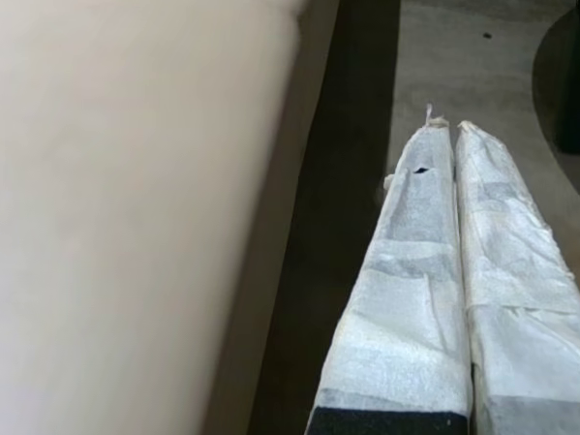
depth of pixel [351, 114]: 1.10m.
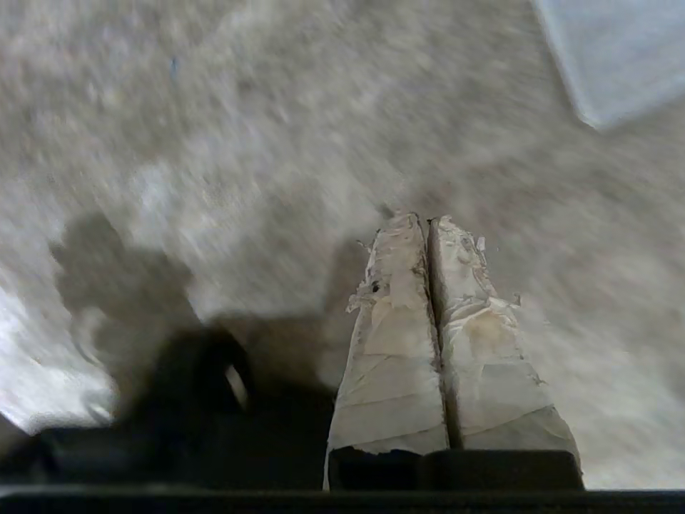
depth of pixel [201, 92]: 0.47m.
